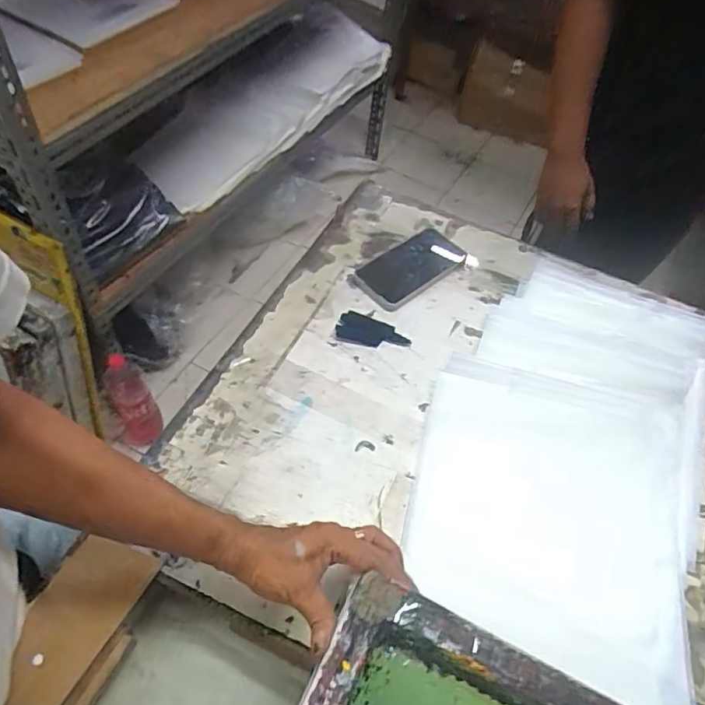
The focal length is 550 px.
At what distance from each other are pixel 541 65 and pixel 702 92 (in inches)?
42.08

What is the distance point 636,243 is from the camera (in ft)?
4.603

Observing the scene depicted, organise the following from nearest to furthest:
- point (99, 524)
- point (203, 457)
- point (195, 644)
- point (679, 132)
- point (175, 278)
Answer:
point (99, 524), point (195, 644), point (203, 457), point (679, 132), point (175, 278)

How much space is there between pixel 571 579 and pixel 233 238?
142.8 cm

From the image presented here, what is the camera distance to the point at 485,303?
745 mm

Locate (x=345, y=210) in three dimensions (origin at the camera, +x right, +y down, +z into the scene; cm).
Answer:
(-0.9, -20.2, 81.8)

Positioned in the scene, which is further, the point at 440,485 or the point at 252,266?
the point at 252,266

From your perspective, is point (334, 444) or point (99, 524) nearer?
point (99, 524)

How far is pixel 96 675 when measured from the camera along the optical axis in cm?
44.6

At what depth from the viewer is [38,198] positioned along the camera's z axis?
0.936 meters

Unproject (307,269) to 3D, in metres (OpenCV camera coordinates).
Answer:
(-0.058, -0.108, 0.751)

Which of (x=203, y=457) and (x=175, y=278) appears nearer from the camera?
(x=203, y=457)

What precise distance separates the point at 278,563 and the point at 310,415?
0.221 m

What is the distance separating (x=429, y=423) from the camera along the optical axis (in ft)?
2.047

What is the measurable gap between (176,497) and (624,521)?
44.7 cm

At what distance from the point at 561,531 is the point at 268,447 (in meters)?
0.321

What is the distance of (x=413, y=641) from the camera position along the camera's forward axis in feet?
1.354

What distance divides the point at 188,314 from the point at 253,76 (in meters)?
0.609

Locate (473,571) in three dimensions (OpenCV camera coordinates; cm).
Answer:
(12.3, 22.3, 53.9)

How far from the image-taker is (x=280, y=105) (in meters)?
1.443

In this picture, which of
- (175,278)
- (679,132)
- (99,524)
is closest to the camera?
(99,524)

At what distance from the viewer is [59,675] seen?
0.443 metres

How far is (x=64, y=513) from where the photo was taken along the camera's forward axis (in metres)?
0.408
